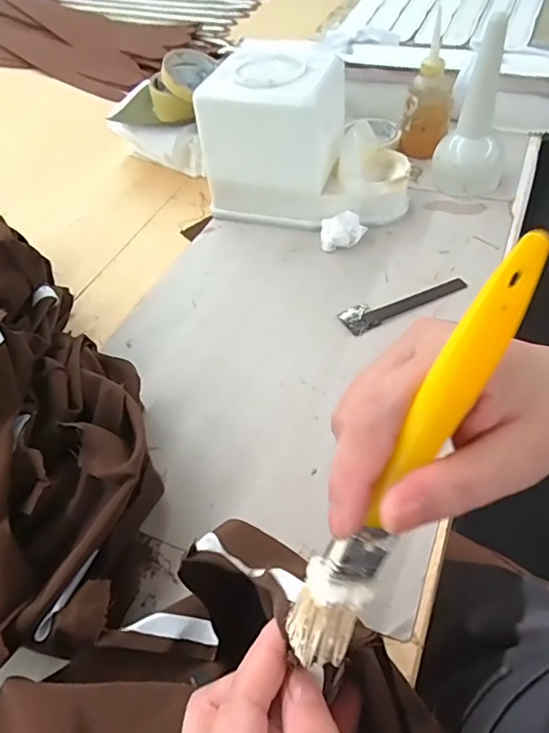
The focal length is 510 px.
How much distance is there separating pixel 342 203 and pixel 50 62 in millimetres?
767

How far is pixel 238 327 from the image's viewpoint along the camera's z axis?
0.548 metres

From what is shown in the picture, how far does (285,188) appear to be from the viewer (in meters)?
0.619

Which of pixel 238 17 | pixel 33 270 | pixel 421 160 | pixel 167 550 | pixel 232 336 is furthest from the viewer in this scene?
pixel 238 17

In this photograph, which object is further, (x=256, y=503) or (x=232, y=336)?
(x=232, y=336)

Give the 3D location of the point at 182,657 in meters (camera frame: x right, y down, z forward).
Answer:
(-0.058, 0.185, 0.326)

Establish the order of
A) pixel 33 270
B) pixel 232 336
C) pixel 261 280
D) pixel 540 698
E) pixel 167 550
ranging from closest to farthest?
pixel 540 698 < pixel 167 550 < pixel 33 270 < pixel 232 336 < pixel 261 280

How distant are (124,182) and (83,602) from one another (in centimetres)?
62.8

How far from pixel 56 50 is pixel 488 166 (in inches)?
34.94

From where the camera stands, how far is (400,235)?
0.628 m

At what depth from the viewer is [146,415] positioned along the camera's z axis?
0.485 metres

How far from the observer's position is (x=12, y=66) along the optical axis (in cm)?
102.9

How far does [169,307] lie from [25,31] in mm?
894

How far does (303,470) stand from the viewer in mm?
429

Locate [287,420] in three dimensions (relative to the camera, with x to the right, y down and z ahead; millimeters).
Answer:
(12, 49, 469)

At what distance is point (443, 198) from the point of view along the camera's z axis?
0.663 metres

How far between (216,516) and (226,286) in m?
0.279

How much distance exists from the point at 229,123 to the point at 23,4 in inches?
34.57

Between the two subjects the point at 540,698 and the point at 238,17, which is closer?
the point at 540,698

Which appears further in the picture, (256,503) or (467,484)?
(256,503)

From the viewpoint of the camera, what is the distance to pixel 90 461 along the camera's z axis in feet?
1.151

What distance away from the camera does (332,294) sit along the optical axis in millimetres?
563

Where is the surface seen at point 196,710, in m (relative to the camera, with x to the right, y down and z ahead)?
(-0.031, 0.137, 0.204)
